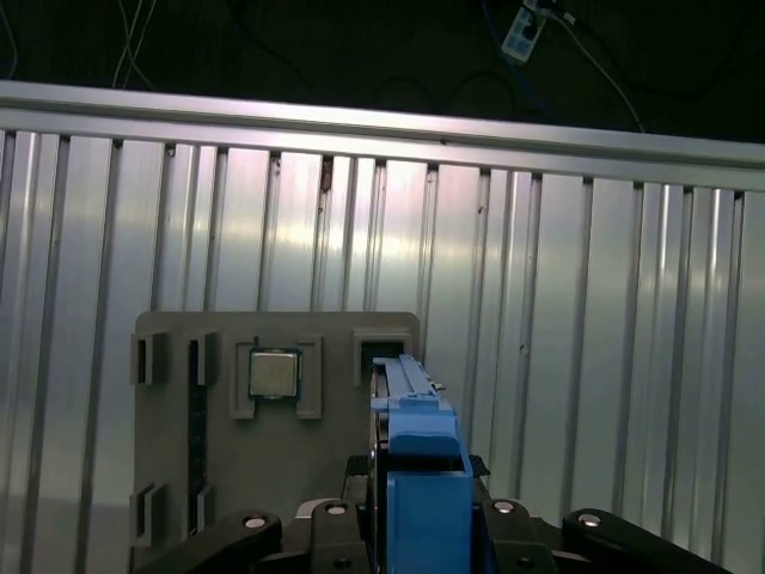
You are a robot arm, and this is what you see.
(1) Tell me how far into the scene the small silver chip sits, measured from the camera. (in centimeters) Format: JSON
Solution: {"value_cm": 33.2}
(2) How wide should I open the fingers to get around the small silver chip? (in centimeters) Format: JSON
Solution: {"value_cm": 3.2}
